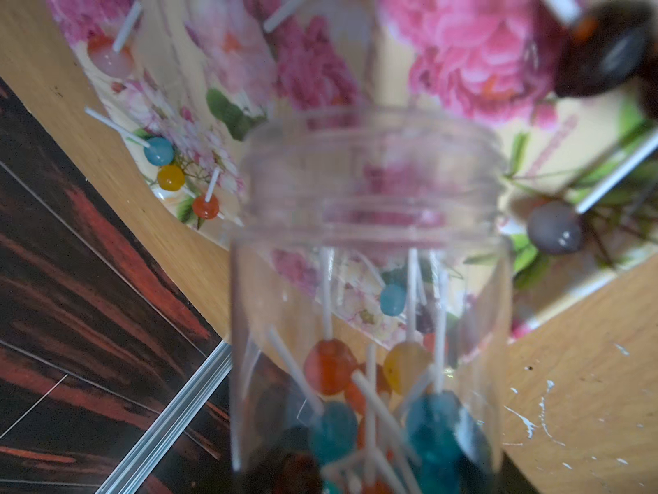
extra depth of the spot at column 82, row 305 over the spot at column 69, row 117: 15.2 cm
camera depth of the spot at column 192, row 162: 15.6 cm
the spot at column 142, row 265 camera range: 41.0 cm
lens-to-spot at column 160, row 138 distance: 15.7 cm
